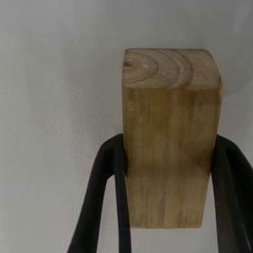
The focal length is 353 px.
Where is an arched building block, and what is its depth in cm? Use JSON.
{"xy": [171, 102], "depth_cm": 10.0}
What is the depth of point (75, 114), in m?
0.142
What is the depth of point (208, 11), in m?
0.116
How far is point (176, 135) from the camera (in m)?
0.107
